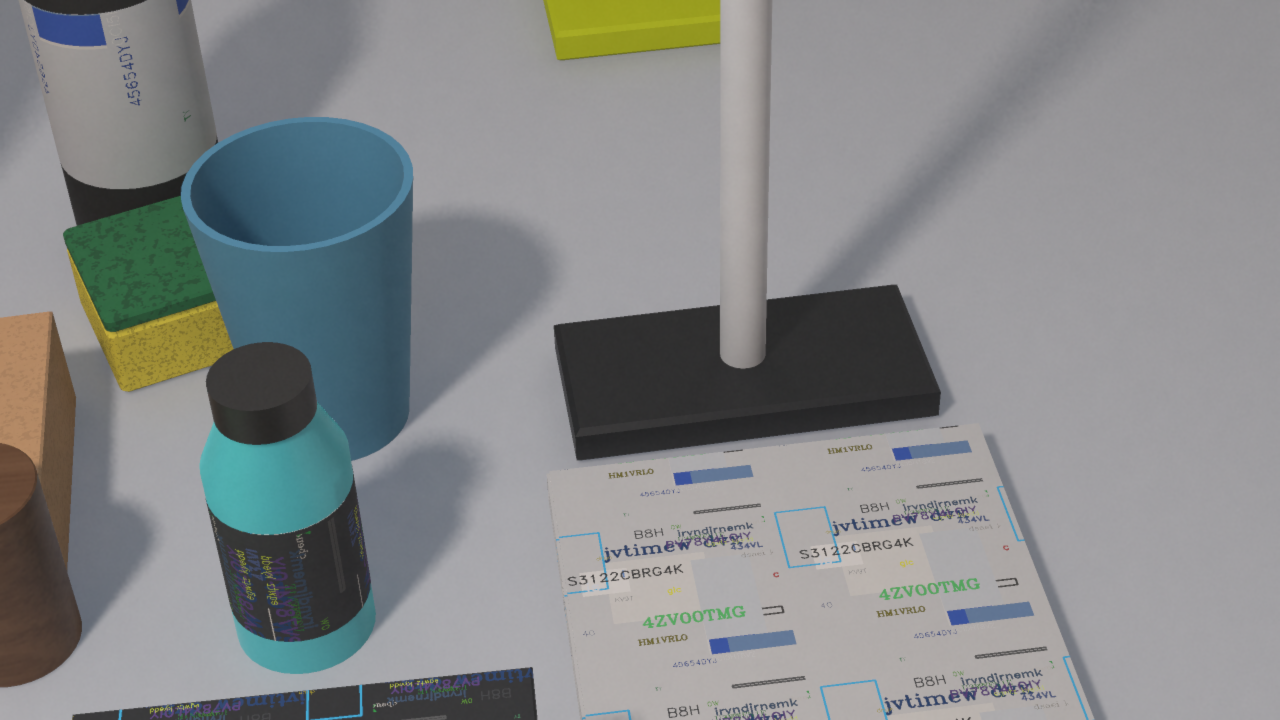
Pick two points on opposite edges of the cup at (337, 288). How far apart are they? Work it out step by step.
Actual span ≈ 6.4 cm
Edges: (212, 288), (411, 288)
Span in the image = 411 − 212 = 199 px
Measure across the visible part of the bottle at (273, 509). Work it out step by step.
Actual span ≈ 4.3 cm
Edges: (210, 520), (356, 495)
Span in the image = √((356 − 210)² + (520 − 495)²) = 148 px
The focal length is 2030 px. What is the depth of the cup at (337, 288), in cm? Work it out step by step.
Depth = focal length × actual span / span in the image = 2030 × 6.4 / 199 = 65.3 cm
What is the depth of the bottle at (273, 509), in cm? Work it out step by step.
Depth = focal length × actual span / span in the image = 2030 × 4.3 / 148 = 59.0 cm
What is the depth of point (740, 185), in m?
0.661
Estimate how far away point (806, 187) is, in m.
0.819
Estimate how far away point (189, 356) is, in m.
0.734
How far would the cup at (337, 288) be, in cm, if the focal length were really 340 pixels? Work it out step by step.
Depth = focal length × actual span / span in the image = 340 × 6.4 / 199 = 10.9 cm
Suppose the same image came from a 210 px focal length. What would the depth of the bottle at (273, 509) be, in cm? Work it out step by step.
Depth = focal length × actual span / span in the image = 210 × 4.3 / 148 = 6.1 cm
